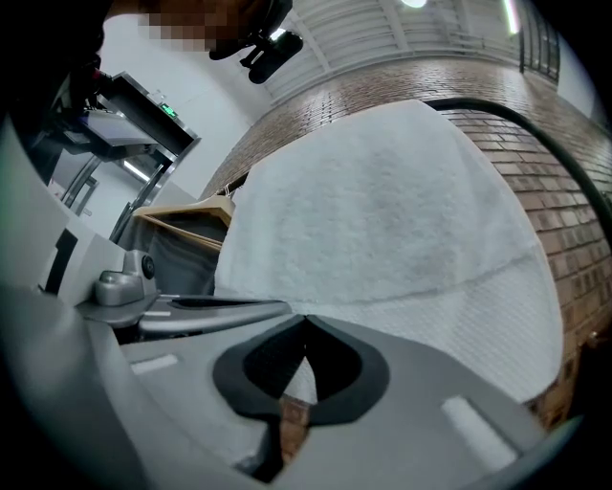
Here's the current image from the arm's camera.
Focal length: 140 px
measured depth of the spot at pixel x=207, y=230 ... 364 mm
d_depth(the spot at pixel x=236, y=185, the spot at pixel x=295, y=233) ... 220 mm
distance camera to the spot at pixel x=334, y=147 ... 187 mm
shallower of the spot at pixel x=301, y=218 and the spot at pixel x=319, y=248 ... the spot at pixel x=319, y=248
